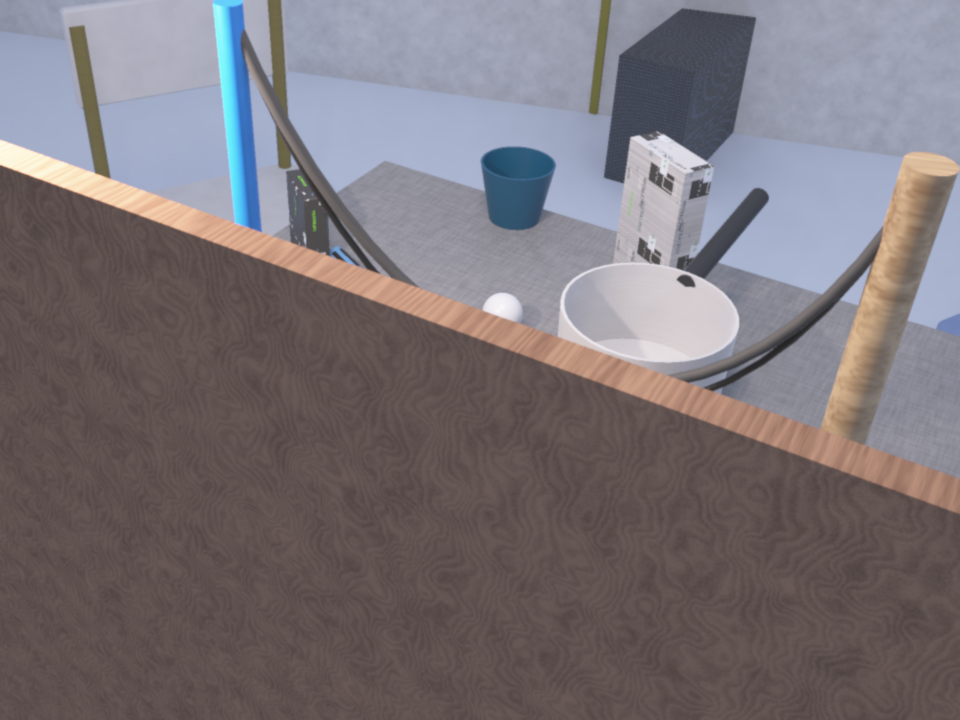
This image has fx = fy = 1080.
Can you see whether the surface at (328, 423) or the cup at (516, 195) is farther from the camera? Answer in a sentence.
The cup at (516, 195) is the more distant one.
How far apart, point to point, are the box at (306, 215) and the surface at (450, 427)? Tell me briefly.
Roughly 73.1cm.
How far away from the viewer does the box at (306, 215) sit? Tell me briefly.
Somewhere near 118.4cm.
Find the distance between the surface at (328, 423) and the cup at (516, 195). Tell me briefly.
Somewhere around 79.1cm.
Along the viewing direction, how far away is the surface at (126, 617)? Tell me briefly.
Somewhere near 77.1cm.
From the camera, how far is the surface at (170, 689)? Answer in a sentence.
The depth is 79.6cm.
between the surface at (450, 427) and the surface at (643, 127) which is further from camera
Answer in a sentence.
My answer is the surface at (643, 127).
